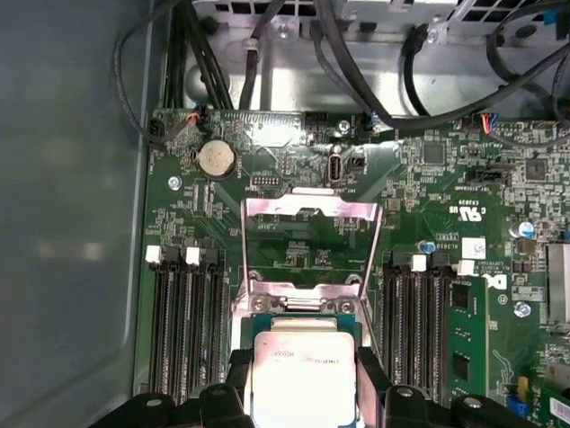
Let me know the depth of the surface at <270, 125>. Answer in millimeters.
205mm

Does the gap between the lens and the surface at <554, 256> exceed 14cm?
yes

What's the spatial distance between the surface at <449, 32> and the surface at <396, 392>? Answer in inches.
8.6in

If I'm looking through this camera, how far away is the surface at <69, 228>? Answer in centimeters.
13.7cm

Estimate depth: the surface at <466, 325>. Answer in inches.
6.8in

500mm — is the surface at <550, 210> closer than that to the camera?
yes

